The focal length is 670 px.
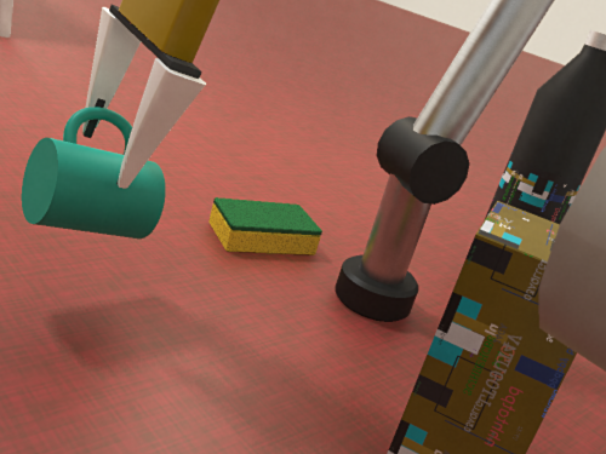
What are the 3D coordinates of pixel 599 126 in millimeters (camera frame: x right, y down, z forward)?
(329, -112, 732)

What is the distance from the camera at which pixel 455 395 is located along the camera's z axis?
0.378 meters

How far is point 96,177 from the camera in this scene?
49.4cm

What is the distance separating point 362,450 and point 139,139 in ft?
0.897

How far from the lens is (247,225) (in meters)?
0.704

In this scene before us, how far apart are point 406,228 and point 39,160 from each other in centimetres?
32.7

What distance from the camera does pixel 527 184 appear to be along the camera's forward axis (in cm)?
76.4

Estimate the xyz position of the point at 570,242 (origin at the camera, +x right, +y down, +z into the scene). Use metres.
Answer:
(0.081, 0.005, 0.200)

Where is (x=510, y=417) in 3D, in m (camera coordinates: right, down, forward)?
(0.116, 0.106, 0.367)

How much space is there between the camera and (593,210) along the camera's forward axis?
0.638ft

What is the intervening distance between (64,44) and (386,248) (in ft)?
3.236

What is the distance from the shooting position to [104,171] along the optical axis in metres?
0.500

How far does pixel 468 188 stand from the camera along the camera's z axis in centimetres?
117.9

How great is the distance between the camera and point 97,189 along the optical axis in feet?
1.621

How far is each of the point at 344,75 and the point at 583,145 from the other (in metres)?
1.231

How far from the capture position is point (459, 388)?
37.5 cm

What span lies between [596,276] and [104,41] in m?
0.434

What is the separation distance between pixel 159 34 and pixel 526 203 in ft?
1.596
